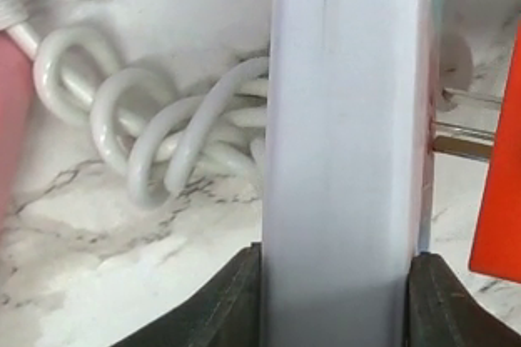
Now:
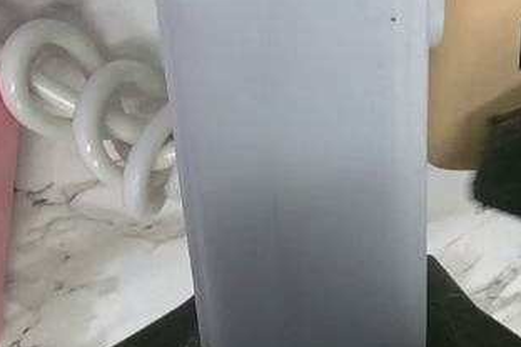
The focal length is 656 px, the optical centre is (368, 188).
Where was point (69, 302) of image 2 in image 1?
[15, 319]
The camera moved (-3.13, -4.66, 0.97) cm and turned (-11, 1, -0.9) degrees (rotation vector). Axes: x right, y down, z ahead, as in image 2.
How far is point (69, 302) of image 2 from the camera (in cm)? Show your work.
Same point in image 1: (15, 319)
Lens distortion: small
With the camera's turn undone = (15, 319) rotated by (11, -1, 0.9) degrees = (6, 186)
Parallax in y = 186 - 302 = -116 px
Pixels from centre = 186 - 188 = -2 px
Depth = (focal length × move down - pixels from centre × move ahead) / parallax = (656 × (-4.66) - (-2) × 0.97) / (-116) = (-3056.96 - (-1.94)) / (-116) = -3055.02 / (-116) = 26.3 cm
